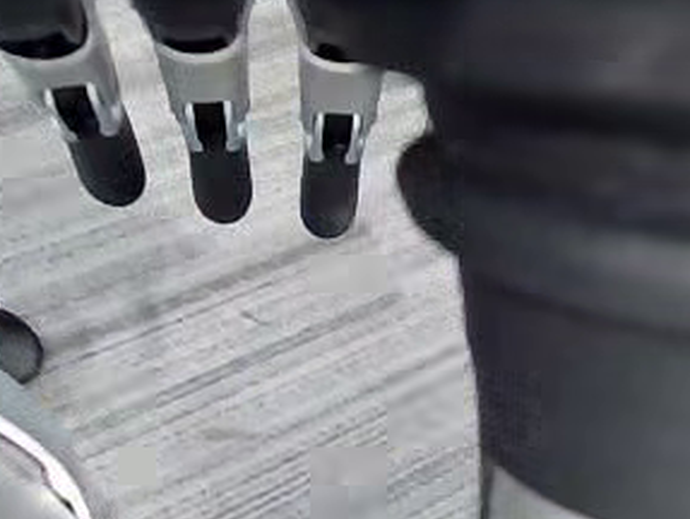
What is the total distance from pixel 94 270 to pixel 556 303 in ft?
1.87

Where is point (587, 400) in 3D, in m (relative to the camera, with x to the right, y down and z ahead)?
(0.020, 0.012, 0.060)

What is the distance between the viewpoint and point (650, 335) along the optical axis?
54 millimetres

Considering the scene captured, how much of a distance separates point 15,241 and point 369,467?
0.34 metres

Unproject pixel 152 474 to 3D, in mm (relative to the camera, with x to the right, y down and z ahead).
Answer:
(-152, 168, 547)

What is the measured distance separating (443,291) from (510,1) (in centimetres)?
62.0

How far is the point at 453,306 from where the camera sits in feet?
2.17

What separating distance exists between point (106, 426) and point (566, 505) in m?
0.53

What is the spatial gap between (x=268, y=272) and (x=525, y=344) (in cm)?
56.8

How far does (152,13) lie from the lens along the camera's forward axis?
0.296ft

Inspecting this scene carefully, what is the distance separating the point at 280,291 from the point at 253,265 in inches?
1.25

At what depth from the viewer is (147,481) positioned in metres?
0.54

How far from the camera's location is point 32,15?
89mm

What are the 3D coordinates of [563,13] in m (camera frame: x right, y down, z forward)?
(0.014, -0.015, 0.049)

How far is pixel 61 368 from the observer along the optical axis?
1.808 ft

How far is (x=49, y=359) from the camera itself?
55.2cm

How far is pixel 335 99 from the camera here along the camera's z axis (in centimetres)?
15.1

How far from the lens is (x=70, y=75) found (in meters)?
0.13
